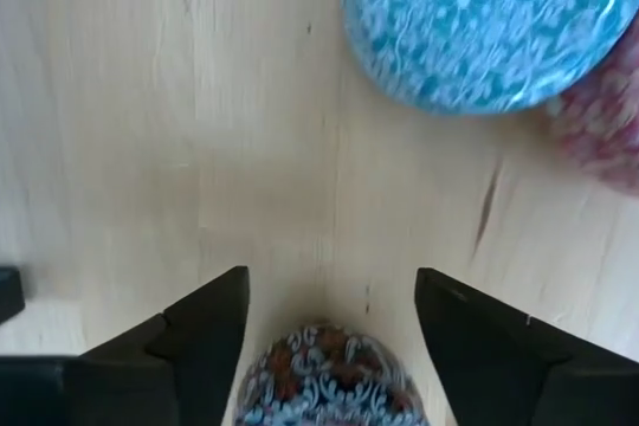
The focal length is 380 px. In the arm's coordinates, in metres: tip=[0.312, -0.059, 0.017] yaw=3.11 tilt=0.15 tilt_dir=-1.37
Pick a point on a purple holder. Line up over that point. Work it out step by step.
Purple holder: pixel (630, 113)
Spot straight below the gripper: (327, 259)
Gap right in the picture ≈ 0.065 m
Gap up in the picture ≈ 0.046 m
Picture right, in the arm's axes = (cos(yaw), sin(yaw)) = (cos(3.11), sin(3.11)) = (-1.000, 0.032)
Picture up, in the arm's axes = (-sin(yaw), cos(yaw)) = (-0.032, -1.000)
Move = gap right * picture right + gap up * picture up = 0.065 * (-1.000, 0.032) + 0.046 * (-0.032, -1.000) = (-0.066, -0.044) m
Goal = tip + move = (0.312, -0.059) + (-0.066, -0.044) = (0.246, -0.103) m
Length of the move = sqrt((-0.066)^2 + (-0.044)^2) = 0.079 m
Lined up already (within 0.02 m)? 0.079 >= 0.02, so no
